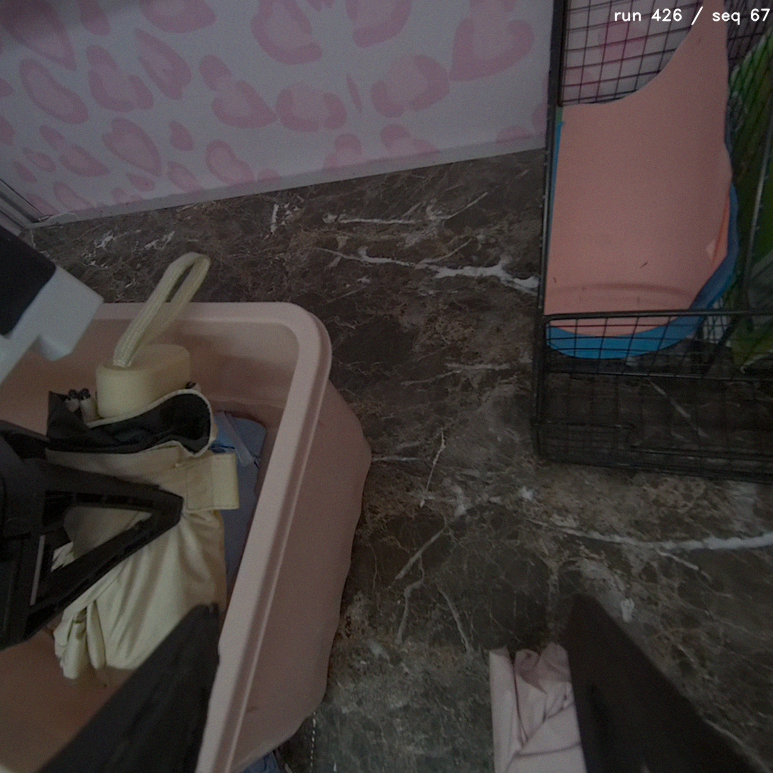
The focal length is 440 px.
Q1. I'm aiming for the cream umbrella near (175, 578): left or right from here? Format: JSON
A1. {"value": "left"}

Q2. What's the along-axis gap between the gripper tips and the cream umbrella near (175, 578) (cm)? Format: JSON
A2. {"value_cm": 10.0}

